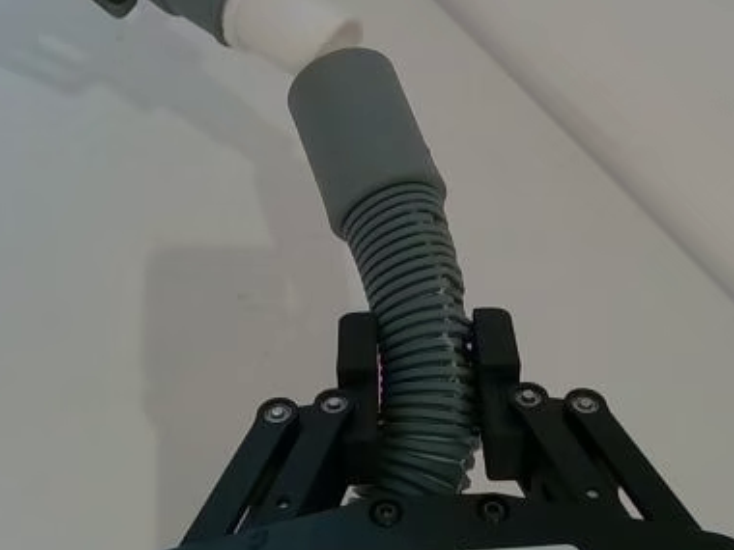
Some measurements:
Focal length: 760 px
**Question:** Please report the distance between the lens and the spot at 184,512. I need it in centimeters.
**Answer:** Approx. 22.1 cm.

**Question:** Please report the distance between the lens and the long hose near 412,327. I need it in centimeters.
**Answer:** Approx. 15.0 cm.

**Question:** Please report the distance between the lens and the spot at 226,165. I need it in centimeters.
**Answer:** Approx. 28.4 cm.

